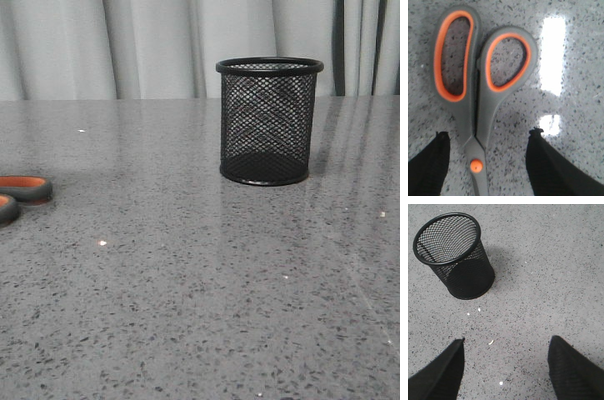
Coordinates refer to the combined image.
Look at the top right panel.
My fingers vs the orange pivot at x=476, y=165: how far apart, left to right?
left 0.9 centimeters

In the gripper's frame, what's the up/down move from the current aim to the orange pivot at x=476, y=165?
down 4.3 centimeters

How far must the end effector move forward until its tips are level with the orange pivot at x=476, y=165?
3.4 centimeters

